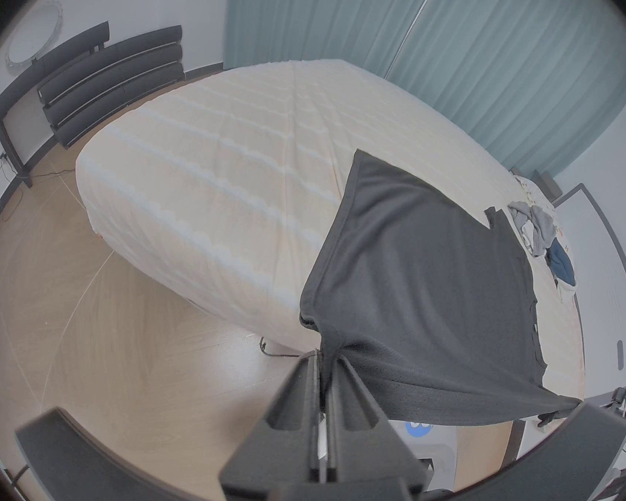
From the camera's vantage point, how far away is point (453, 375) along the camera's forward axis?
15.8 centimetres

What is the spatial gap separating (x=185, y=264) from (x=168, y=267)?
63mm

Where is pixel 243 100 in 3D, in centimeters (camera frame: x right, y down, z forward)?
(-15.5, -33.3, 35.0)

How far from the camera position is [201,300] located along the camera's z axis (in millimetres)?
290

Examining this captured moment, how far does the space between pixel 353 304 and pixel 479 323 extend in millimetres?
211

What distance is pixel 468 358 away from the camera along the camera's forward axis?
0.574 ft

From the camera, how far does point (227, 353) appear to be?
0.499 m

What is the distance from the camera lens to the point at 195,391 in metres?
0.421

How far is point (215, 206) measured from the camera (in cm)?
21.7

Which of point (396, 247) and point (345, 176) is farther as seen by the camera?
point (345, 176)

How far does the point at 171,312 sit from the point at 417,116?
1.175 meters

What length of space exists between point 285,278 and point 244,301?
6.2 centimetres

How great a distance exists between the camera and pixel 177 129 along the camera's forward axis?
0.264 m

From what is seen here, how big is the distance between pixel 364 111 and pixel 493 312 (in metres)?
0.594

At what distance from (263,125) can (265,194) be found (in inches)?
7.02

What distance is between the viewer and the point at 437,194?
0.350m

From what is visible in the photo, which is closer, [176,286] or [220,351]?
[176,286]

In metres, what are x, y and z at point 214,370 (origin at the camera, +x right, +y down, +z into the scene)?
(-0.290, 0.347, 0.466)

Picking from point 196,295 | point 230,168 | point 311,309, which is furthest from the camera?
point 196,295

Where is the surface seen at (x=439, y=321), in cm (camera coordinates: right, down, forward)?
(16.1, 9.0, 20.7)

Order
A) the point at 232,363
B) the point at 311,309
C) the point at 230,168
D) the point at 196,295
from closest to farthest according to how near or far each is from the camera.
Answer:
the point at 311,309 → the point at 230,168 → the point at 196,295 → the point at 232,363
